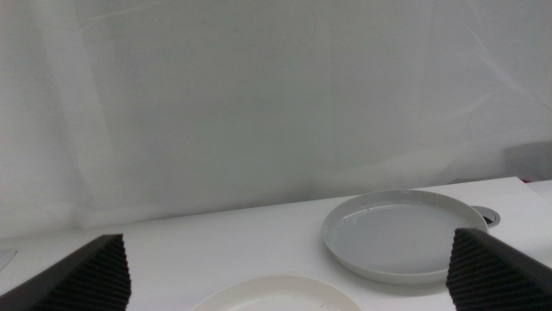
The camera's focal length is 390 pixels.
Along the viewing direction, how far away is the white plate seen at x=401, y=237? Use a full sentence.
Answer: The z-distance from the camera to the white plate seen at x=401, y=237 is 48 cm.
